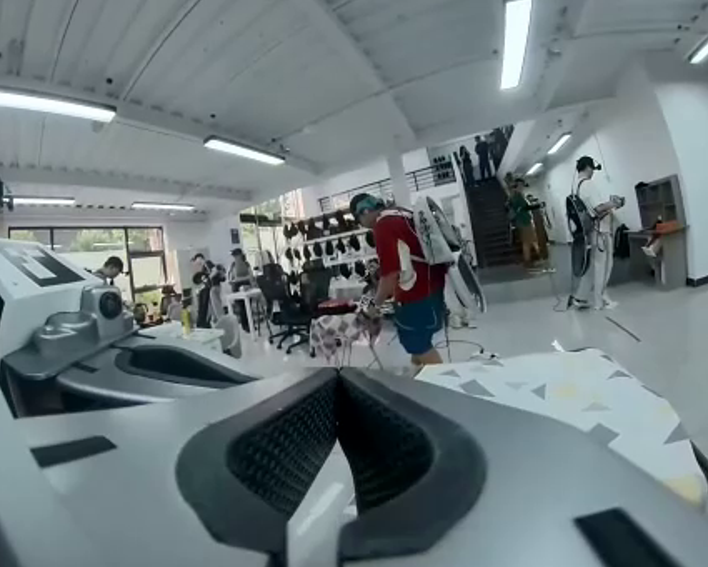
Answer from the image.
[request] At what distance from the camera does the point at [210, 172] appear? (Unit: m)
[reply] around 3.553 metres
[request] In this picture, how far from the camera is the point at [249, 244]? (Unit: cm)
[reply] around 465.9 centimetres
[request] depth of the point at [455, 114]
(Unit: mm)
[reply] around 3065 millimetres
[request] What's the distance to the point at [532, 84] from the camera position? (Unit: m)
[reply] around 2.291 metres
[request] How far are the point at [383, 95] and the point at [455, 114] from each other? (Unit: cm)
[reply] around 155.6 centimetres
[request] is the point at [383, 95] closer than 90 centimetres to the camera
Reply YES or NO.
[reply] NO
